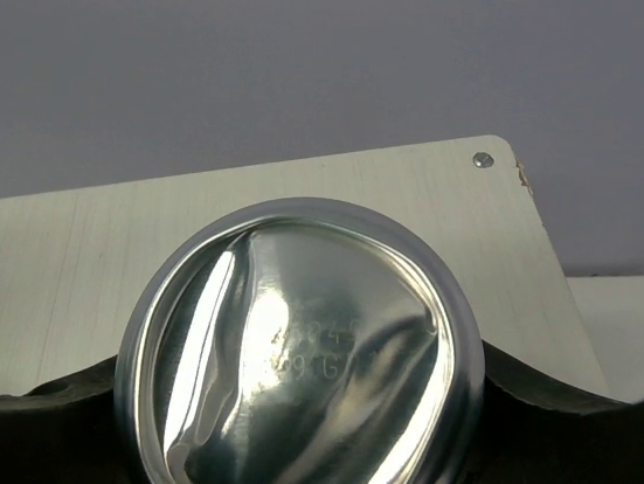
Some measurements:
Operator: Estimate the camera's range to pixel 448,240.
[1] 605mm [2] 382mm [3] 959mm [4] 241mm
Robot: [4]
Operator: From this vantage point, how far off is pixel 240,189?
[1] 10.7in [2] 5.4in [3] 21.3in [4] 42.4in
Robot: [1]
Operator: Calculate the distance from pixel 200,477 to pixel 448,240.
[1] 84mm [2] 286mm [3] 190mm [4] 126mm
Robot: [3]
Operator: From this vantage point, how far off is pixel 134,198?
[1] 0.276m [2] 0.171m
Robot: [1]
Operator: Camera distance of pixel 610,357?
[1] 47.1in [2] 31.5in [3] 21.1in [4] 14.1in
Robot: [3]
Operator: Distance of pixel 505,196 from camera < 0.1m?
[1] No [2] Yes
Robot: [1]
